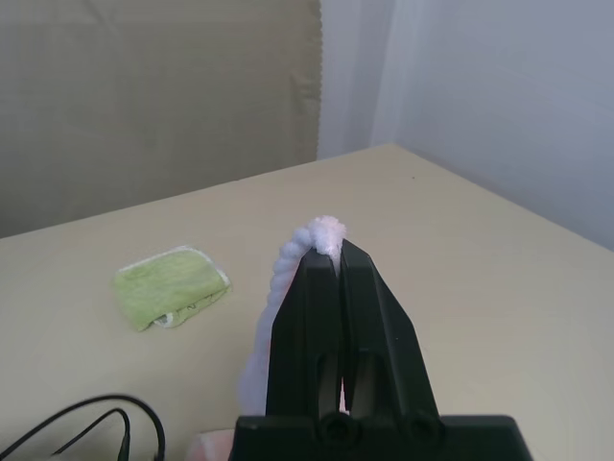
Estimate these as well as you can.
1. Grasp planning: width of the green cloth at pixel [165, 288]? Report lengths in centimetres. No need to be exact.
16 cm.
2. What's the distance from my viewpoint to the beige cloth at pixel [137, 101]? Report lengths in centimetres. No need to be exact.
122 cm.
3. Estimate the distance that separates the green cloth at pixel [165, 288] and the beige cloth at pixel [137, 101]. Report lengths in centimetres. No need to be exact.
85 cm.
